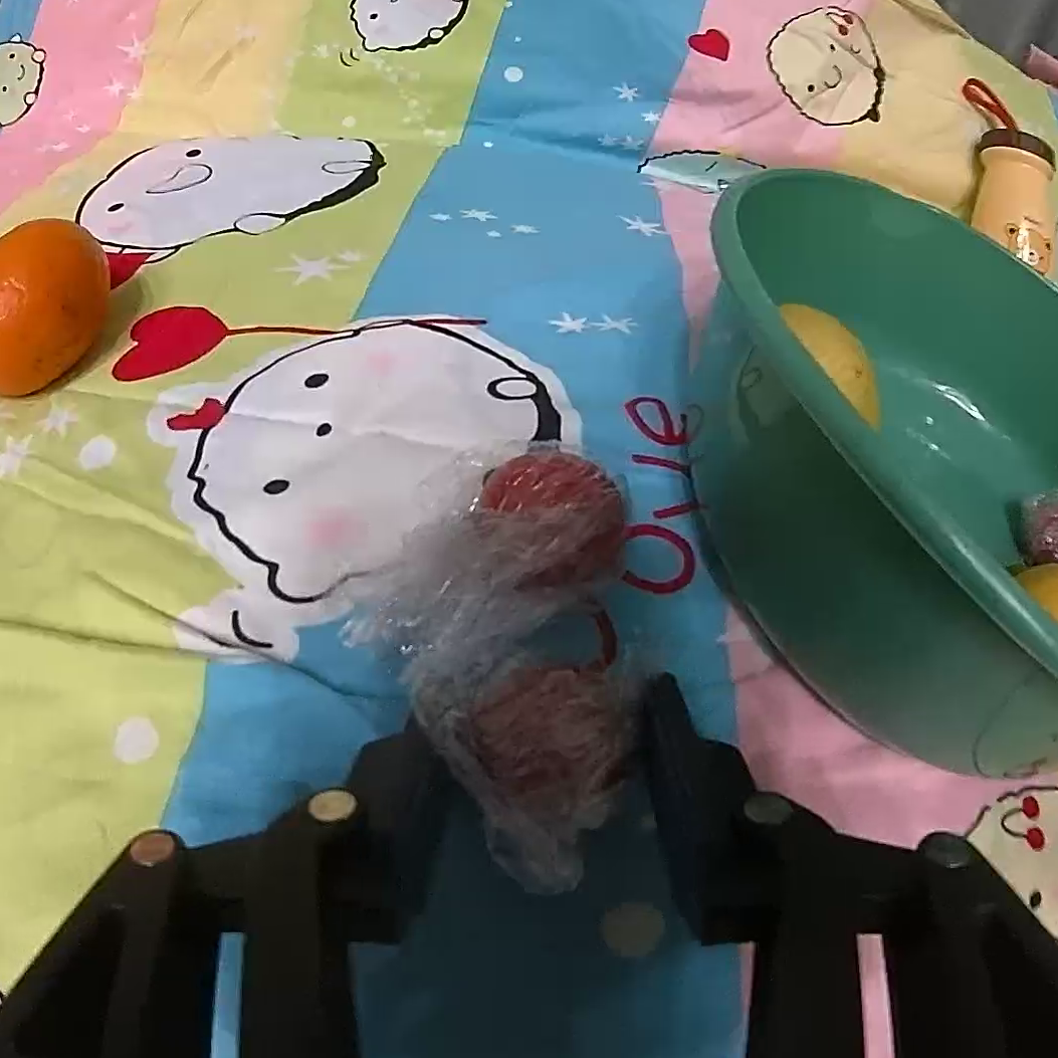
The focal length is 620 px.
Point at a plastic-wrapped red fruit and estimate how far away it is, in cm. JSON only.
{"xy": [576, 502], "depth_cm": 13.0}
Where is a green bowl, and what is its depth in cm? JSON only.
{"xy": [866, 548], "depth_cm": 9.7}
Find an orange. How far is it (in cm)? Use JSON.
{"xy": [62, 284], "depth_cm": 13.4}
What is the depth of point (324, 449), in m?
0.16
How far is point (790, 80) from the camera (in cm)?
29.4
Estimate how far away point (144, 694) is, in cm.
10.8
